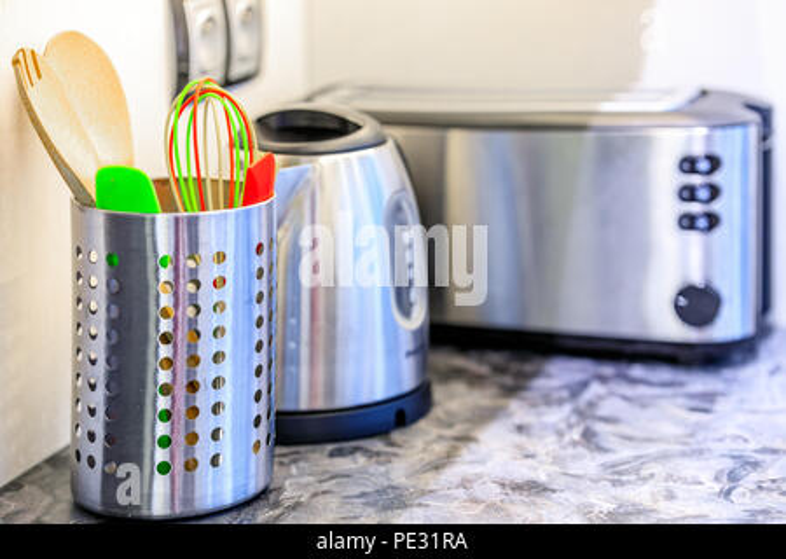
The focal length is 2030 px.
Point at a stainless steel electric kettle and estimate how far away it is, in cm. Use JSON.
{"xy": [344, 276], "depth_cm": 131.5}
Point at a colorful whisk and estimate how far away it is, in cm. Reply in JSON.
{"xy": [198, 152], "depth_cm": 128.3}
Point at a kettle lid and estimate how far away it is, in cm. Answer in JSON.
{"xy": [317, 130], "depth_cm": 139.5}
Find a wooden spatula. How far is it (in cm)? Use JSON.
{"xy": [56, 123], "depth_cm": 119.3}
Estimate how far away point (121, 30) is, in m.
1.32
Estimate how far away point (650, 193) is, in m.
1.45
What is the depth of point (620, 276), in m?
1.47
